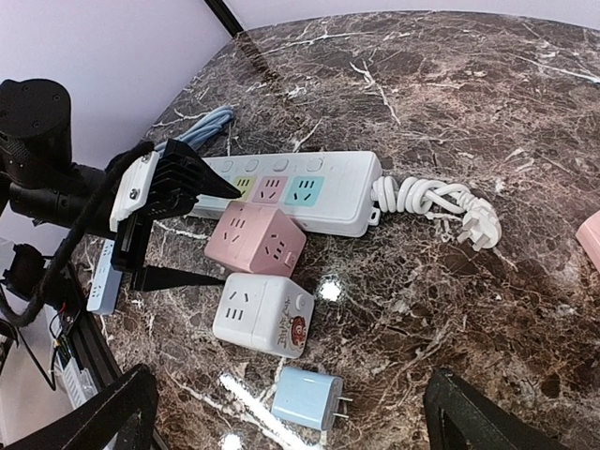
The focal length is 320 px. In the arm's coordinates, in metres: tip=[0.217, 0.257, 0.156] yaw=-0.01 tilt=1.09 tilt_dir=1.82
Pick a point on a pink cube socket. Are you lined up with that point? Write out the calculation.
Pink cube socket: pixel (255, 239)
Spot straight below the gripper: (386, 398)
Error right in the picture: about -0.079 m
Error up in the picture: about 0.126 m
Picture right, in the arm's axes = (cos(yaw), sin(yaw)) = (cos(-0.01), sin(-0.01)) = (1.000, -0.010)
Picture up, in the arm's axes = (-sin(yaw), cos(yaw)) = (0.010, 1.000)
Move = error right * picture right + error up * picture up = -0.079 * (1.000, -0.010) + 0.126 * (0.010, 1.000) = (-0.078, 0.127) m
New position = tip + move = (0.217, 0.257) + (-0.078, 0.127) = (0.139, 0.384) m
Distance to move = sqrt((-0.078)^2 + 0.127^2) = 0.149 m
Lined up (within 0.02 m)? 0.149 >= 0.02, so no
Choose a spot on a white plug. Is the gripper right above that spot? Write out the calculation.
White plug: pixel (263, 311)
Spot straight below the gripper: (386, 398)
Error right in the picture: about -0.069 m
Error up in the picture: about 0.064 m
Picture right, in the arm's axes = (cos(yaw), sin(yaw)) = (cos(-0.01), sin(-0.01)) = (1.000, -0.010)
Picture up, in the arm's axes = (-sin(yaw), cos(yaw)) = (0.010, 1.000)
Move = error right * picture right + error up * picture up = -0.069 * (1.000, -0.010) + 0.064 * (0.010, 1.000) = (-0.068, 0.065) m
New position = tip + move = (0.217, 0.257) + (-0.068, 0.065) = (0.149, 0.322) m
Distance to move = sqrt((-0.068)^2 + 0.065^2) = 0.094 m
Lined up (within 0.02 m)? 0.094 >= 0.02, so no
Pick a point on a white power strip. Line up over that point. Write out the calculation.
White power strip: pixel (322, 189)
Spot straight below the gripper: (386, 398)
Error right in the picture: about -0.029 m
Error up in the picture: about 0.181 m
Picture right, in the arm's axes = (cos(yaw), sin(yaw)) = (cos(-0.01), sin(-0.01)) = (1.000, -0.010)
Picture up, in the arm's axes = (-sin(yaw), cos(yaw)) = (0.010, 1.000)
Move = error right * picture right + error up * picture up = -0.029 * (1.000, -0.010) + 0.181 * (0.010, 1.000) = (-0.027, 0.181) m
New position = tip + move = (0.217, 0.257) + (-0.027, 0.181) = (0.190, 0.438) m
Distance to move = sqrt((-0.027)^2 + 0.181^2) = 0.183 m
Lined up already (within 0.02 m)? 0.183 >= 0.02, so no
